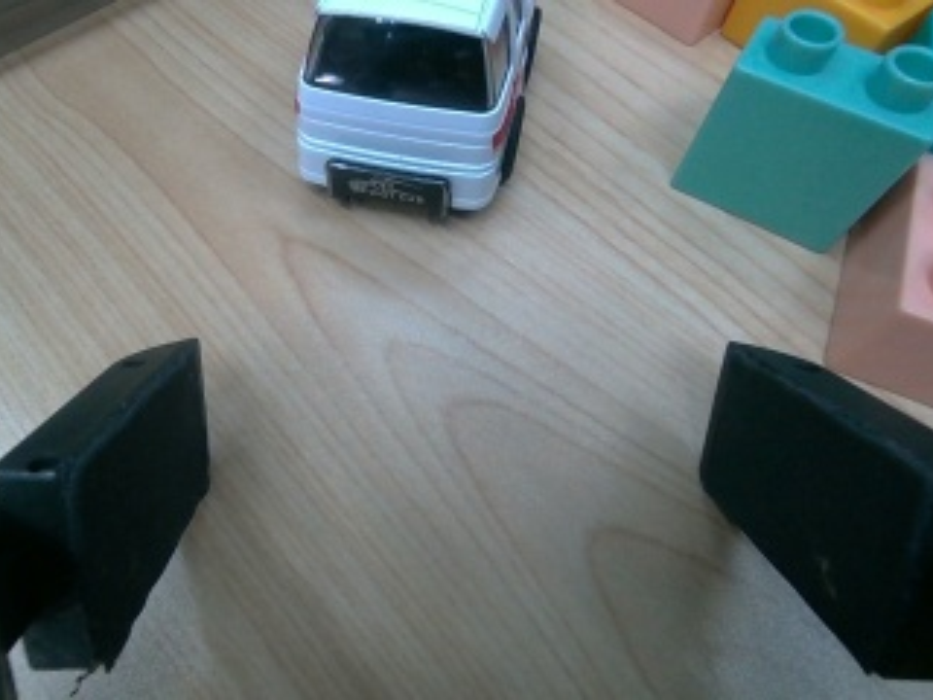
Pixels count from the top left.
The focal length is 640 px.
width across the teal brick (mm):
32
camera-to-white toy car distance (mm):
104
the teal brick z-depth (mm):
103
